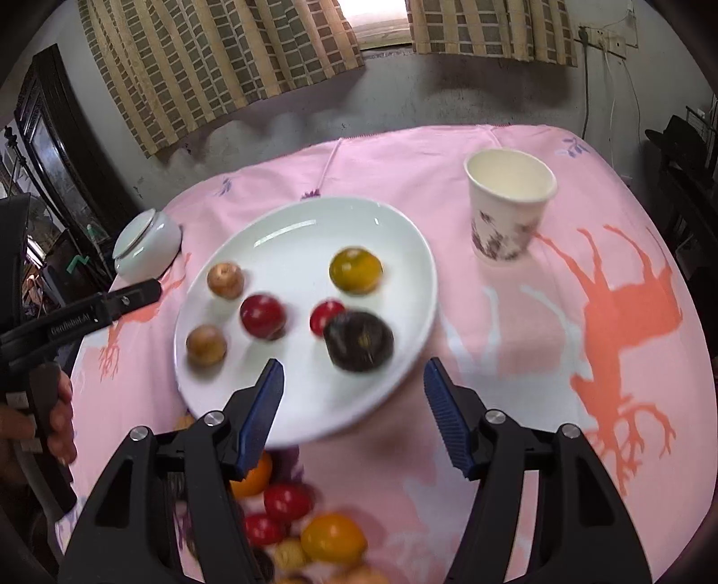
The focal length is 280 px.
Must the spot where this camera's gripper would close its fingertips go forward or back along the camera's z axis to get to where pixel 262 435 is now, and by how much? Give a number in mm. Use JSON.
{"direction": "back", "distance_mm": 45}

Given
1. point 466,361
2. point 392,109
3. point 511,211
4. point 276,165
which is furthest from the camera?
point 392,109

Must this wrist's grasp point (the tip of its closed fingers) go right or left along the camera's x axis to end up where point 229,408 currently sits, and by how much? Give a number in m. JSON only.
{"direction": "left", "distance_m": 0.045}

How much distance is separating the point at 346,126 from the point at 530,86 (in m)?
0.630

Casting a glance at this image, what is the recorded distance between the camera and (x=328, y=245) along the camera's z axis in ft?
0.926

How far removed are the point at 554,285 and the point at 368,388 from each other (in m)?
0.170

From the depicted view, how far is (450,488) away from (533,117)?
1.002 m

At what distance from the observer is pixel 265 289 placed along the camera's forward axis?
10.80 inches

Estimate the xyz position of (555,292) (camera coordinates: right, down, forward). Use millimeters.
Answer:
(161, -1, 181)

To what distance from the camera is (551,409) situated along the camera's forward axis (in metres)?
0.138

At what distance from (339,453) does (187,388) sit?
14.1 cm

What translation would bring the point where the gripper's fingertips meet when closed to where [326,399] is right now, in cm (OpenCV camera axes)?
(-2.2, 3.9, 6.0)

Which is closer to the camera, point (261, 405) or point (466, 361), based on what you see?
point (261, 405)

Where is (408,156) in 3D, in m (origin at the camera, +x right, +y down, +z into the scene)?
(0.072, -0.189, 0.342)

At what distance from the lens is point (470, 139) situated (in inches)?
12.88

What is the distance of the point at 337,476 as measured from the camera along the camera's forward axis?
0.525 ft

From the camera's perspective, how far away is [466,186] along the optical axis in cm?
28.0

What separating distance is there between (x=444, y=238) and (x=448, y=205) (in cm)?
4.9

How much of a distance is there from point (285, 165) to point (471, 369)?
415 mm

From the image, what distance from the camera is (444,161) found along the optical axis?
31.1 centimetres

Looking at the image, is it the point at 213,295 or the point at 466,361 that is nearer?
the point at 466,361

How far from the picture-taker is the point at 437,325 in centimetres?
20.5

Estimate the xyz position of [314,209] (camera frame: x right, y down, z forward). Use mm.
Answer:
(-46, -94, 296)

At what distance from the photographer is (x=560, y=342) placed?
15.9 centimetres

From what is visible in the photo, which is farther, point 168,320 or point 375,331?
point 168,320

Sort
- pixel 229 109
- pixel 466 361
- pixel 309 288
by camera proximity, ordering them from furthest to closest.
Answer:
pixel 229 109
pixel 309 288
pixel 466 361

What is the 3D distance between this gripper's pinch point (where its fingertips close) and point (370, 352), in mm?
51
